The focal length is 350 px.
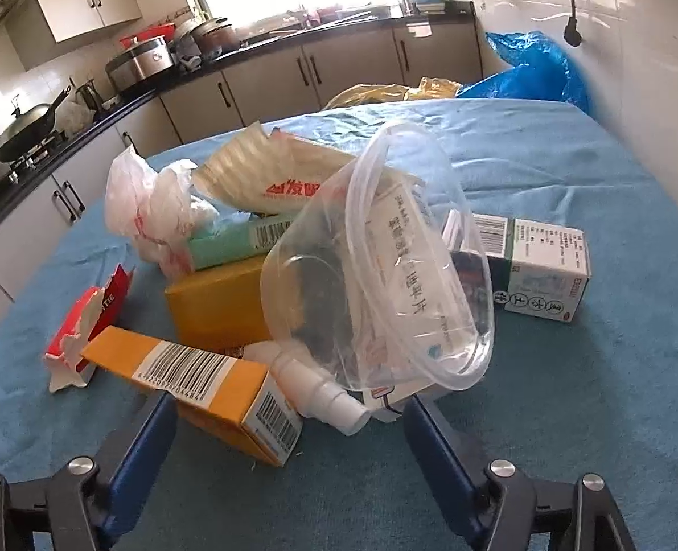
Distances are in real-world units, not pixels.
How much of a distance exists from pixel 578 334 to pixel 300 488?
154 millimetres

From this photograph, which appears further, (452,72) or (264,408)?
(452,72)

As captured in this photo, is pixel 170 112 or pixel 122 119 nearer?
pixel 122 119

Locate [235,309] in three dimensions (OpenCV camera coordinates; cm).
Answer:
(-4.5, 1.5, 14.7)

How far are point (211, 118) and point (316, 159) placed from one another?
1.563 meters

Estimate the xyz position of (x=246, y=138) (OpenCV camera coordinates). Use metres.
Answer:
(-0.045, -0.071, 0.164)

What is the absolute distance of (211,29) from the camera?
1406 mm

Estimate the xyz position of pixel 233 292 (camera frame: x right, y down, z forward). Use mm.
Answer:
(-45, 7, 146)

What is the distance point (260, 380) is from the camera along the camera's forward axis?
11.1cm

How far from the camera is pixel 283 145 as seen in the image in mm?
169

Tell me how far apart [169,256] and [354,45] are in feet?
4.486

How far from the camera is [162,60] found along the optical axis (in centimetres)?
130.8

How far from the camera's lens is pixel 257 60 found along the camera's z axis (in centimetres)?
126.0

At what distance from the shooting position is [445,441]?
0.082 metres

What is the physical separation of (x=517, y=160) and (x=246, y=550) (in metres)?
0.340

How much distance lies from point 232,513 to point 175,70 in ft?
6.281

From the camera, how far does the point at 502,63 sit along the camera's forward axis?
3.042 feet

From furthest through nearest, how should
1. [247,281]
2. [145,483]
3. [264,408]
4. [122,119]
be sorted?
[122,119] > [247,281] > [264,408] > [145,483]

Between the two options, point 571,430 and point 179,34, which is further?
point 179,34

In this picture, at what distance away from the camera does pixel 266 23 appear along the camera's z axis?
1.588 meters

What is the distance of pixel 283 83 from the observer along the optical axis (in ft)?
4.365

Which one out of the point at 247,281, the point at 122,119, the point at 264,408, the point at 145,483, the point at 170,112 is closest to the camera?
the point at 145,483

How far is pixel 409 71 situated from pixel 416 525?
1.496m
